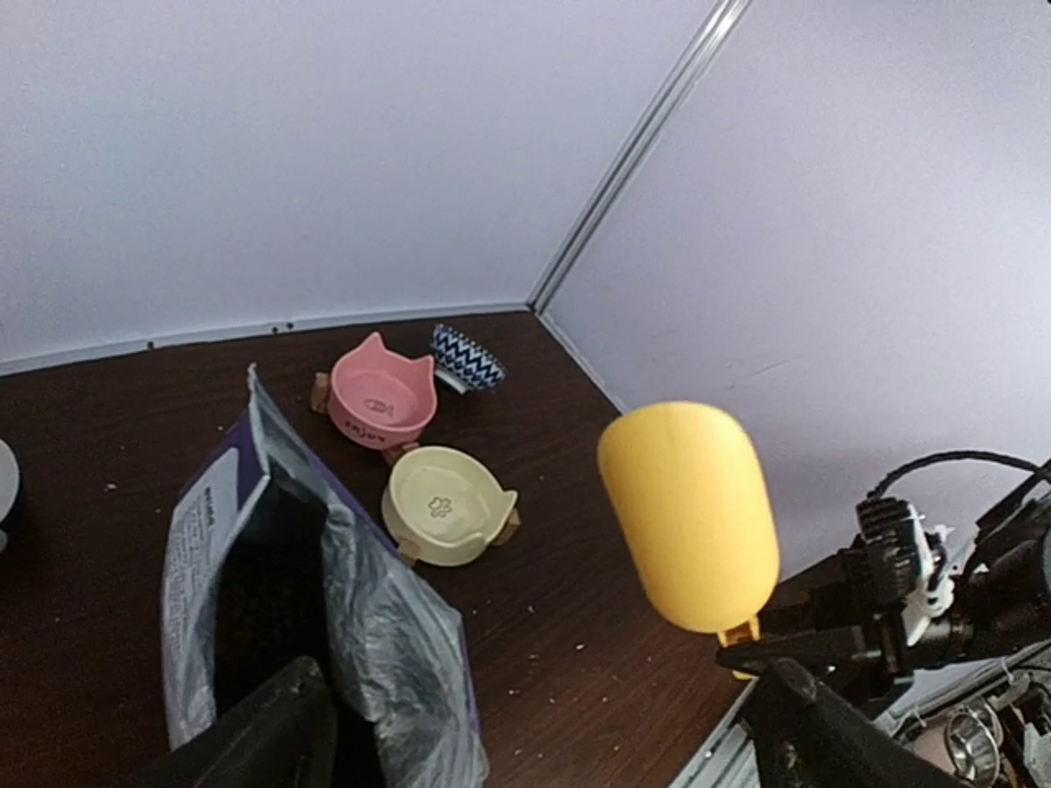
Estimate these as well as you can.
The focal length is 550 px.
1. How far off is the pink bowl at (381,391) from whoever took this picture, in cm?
64.5 cm
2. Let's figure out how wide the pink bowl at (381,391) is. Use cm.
12.7 cm
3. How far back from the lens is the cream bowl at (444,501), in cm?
57.7 cm
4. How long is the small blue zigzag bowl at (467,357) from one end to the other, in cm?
9.7 cm
